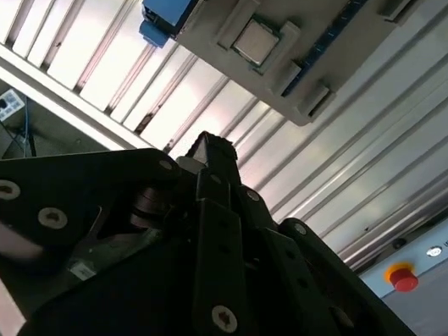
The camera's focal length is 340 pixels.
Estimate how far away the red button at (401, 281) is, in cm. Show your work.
Physical size ≈ 2.8 cm
Endpoints: (395, 288), (411, 272)
Size in pixels = √((411 - 395)² + (288 - 272)²) = 23 px
Distance = focal length × physical size / size in pixels = 340 × 2.8 / 23 = 41.4 cm
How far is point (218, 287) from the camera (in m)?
0.07
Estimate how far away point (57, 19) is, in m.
0.33
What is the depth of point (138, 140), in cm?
39.4
